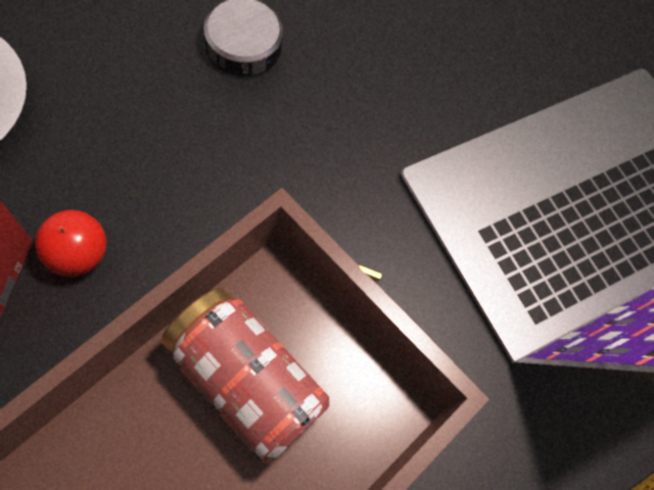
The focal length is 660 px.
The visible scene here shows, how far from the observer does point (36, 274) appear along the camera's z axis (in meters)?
0.626

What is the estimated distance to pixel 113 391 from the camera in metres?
0.594

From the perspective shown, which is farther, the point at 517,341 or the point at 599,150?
the point at 599,150

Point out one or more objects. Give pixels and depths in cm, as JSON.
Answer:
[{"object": "can", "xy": [243, 37], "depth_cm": 71.0}, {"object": "laptop", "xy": [556, 230], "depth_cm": 69.6}, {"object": "jar", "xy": [244, 373], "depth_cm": 53.6}]

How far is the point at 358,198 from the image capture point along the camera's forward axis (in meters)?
0.696

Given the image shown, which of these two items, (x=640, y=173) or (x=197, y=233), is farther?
(x=640, y=173)

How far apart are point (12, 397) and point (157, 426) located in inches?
5.12

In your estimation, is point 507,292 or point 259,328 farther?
point 507,292

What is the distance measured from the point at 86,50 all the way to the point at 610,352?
0.605 metres

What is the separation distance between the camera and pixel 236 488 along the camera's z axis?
1.892 feet

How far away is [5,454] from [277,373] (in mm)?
242

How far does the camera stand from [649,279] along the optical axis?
0.689 m

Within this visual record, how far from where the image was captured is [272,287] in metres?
0.646

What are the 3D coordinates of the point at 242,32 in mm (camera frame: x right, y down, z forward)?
(-91, -229, 712)

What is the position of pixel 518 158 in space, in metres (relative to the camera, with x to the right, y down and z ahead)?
(0.209, -0.094, 0.723)

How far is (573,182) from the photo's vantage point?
2.363 feet

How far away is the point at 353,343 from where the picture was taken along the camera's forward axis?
0.636 meters

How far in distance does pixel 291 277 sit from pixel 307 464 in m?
0.177
